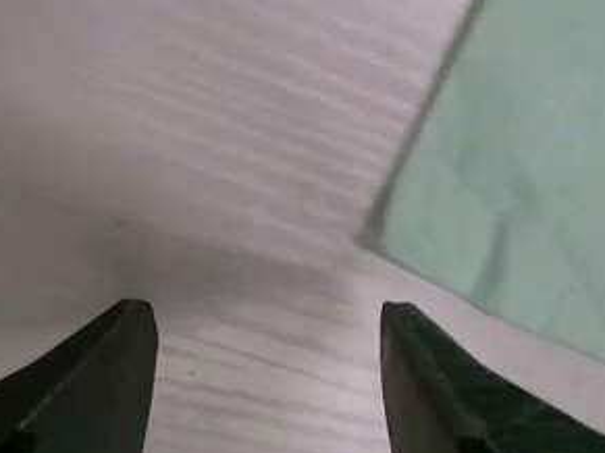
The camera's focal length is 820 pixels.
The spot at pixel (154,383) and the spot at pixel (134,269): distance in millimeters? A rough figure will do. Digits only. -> 25
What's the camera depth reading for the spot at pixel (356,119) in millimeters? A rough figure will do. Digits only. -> 148
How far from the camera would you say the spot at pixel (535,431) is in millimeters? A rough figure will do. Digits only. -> 85
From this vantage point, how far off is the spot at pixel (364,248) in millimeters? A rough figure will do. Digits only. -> 157
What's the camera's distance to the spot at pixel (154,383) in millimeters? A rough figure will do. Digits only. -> 159
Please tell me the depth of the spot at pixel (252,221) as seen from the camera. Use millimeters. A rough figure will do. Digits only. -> 151
